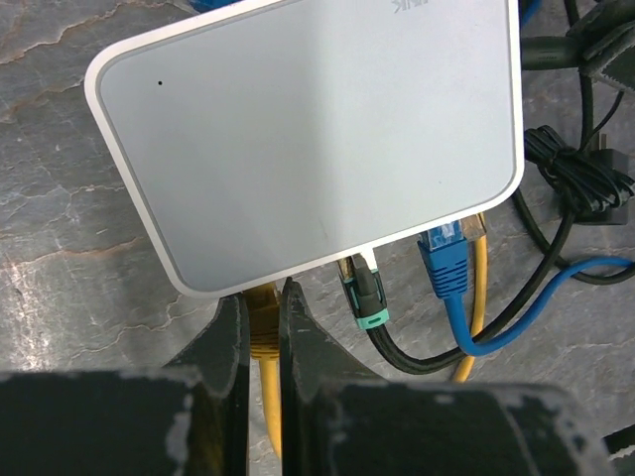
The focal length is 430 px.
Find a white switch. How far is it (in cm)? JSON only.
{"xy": [305, 130], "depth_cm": 10.3}
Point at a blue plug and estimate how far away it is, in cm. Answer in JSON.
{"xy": [444, 260], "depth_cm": 13.5}
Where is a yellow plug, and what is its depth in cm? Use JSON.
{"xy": [264, 315], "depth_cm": 11.2}
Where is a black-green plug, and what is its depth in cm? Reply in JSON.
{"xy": [364, 292], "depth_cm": 13.7}
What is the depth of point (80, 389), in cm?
3.3
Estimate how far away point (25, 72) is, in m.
0.184
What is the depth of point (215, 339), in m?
0.094
